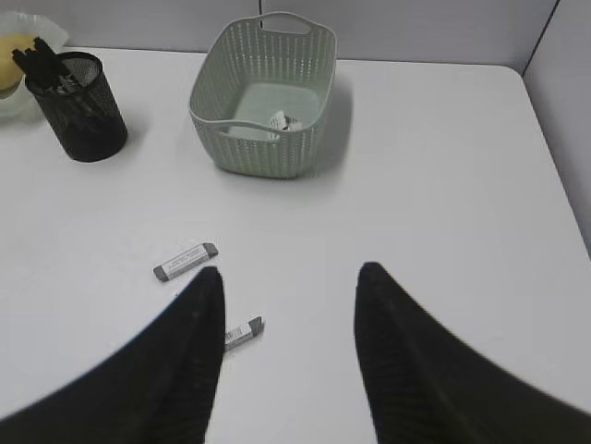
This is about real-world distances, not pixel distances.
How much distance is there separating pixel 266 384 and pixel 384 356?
0.32m

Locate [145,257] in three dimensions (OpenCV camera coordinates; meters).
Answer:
(-0.157, 0.054, 0.469)

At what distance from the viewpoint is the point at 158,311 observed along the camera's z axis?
0.43 meters

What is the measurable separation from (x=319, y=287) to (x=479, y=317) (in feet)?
0.50

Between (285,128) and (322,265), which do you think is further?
(285,128)

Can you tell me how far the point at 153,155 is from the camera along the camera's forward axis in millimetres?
560

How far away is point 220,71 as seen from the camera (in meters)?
0.57

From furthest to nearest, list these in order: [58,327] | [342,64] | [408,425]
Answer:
1. [342,64]
2. [58,327]
3. [408,425]

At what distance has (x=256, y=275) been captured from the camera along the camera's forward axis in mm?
454

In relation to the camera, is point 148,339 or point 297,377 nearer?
point 148,339

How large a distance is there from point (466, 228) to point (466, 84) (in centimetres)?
25.4

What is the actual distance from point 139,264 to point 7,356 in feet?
0.44

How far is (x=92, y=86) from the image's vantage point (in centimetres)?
49.7

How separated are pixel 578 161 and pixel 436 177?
0.16 metres

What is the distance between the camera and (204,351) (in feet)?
0.32

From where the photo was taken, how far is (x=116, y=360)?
0.08 m

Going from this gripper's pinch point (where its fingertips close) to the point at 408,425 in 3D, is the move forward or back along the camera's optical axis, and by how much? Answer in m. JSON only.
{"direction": "back", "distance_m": 0.043}

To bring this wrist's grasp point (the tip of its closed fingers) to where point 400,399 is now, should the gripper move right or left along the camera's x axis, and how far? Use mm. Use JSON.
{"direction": "right", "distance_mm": 20}

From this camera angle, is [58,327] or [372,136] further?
[372,136]

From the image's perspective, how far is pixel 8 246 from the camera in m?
0.48

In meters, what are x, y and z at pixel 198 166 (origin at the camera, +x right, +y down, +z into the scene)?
(-0.120, -0.046, 0.548)

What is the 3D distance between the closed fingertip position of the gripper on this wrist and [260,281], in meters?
0.33

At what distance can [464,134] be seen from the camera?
580 millimetres

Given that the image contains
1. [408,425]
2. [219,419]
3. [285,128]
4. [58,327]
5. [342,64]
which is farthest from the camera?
[342,64]

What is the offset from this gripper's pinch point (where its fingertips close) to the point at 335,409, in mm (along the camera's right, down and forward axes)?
(33, 142, 254)

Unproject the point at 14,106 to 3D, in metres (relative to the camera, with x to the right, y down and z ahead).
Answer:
(-0.366, -0.126, 0.590)

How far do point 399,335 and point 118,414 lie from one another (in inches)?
1.92
